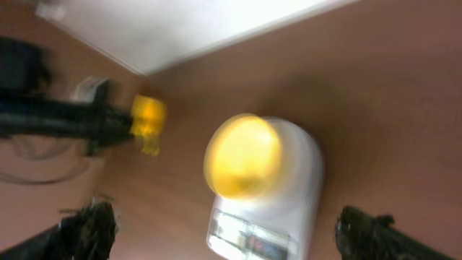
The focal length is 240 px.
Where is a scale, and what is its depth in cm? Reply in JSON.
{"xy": [262, 221], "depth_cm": 32.7}
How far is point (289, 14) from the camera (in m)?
0.502
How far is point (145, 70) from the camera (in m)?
1.001
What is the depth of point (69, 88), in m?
0.851
